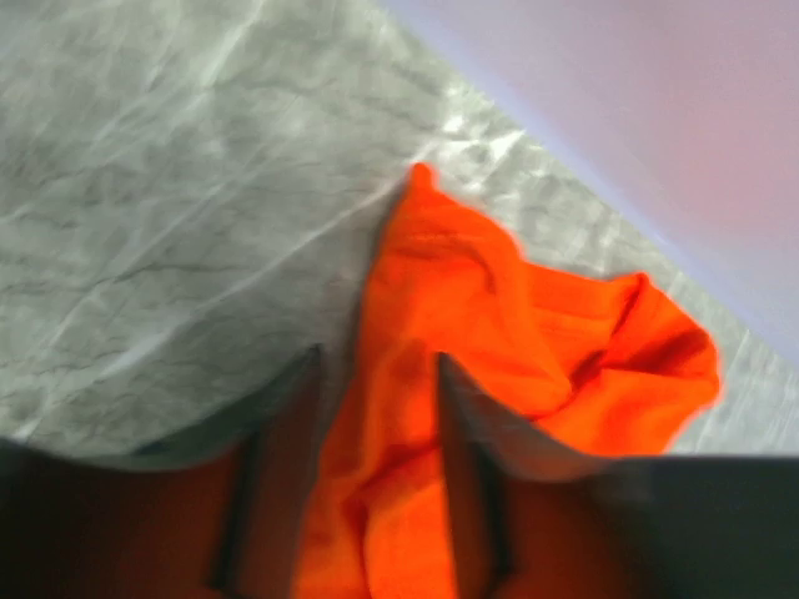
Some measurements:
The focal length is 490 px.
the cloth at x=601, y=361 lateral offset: 10.5 cm right
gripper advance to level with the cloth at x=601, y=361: 4.9 cm
